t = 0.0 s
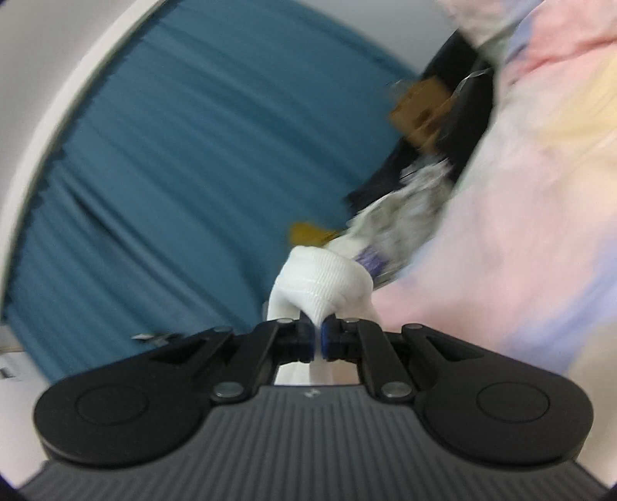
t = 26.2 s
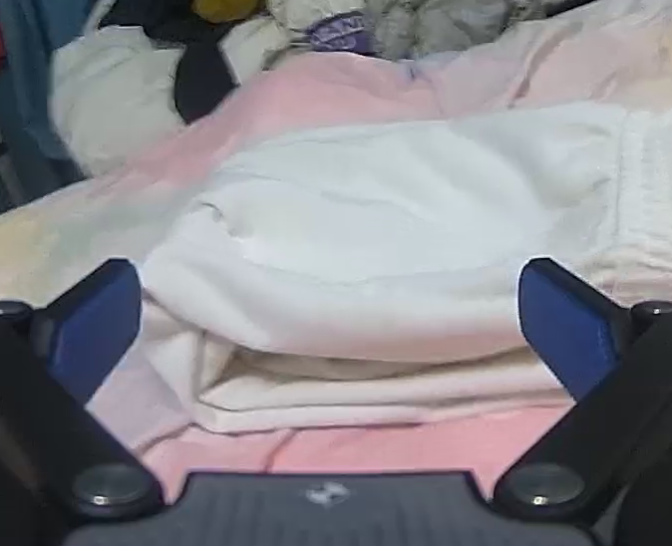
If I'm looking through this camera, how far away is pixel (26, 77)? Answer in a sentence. In this image, the depth of pixel (26, 77) is roughly 5 ft.
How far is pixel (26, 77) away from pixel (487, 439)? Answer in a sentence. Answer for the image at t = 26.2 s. The distance of pixel (26, 77) from pixel (487, 439) is about 5 ft.
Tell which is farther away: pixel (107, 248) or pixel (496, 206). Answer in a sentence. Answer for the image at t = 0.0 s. Seen from the camera, of pixel (107, 248) and pixel (496, 206) the further one is pixel (107, 248).
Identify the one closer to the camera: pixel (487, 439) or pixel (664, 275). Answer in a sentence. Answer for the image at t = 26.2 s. Measured from the camera, the closer of pixel (487, 439) and pixel (664, 275) is pixel (664, 275).
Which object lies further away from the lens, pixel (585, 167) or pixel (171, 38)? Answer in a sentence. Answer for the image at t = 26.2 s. Between pixel (585, 167) and pixel (171, 38), the object deeper in the scene is pixel (171, 38).
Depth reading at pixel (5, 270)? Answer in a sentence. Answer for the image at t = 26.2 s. The camera is separated from pixel (5, 270) by 2 ft.
